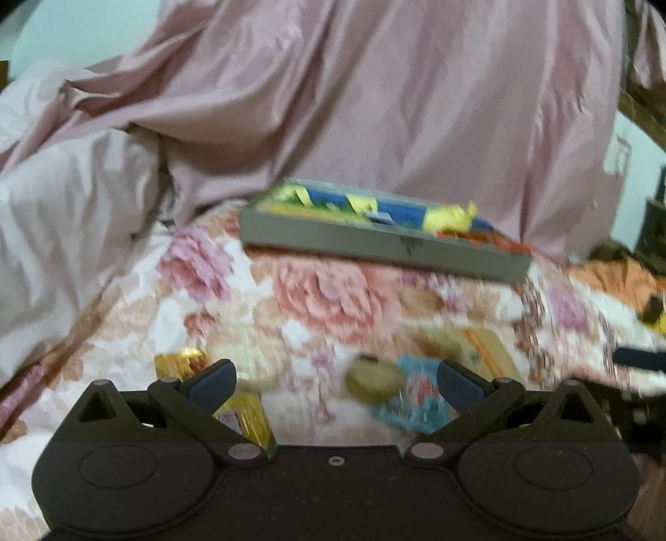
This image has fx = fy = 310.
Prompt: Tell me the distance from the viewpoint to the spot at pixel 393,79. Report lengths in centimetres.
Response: 52.7cm

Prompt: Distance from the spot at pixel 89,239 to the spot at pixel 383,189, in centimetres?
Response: 52.9cm

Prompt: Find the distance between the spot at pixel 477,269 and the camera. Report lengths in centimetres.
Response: 33.2cm

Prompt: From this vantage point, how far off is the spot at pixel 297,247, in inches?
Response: 12.8in

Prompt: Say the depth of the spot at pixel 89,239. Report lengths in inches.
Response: 9.6in

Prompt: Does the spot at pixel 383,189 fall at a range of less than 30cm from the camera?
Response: no

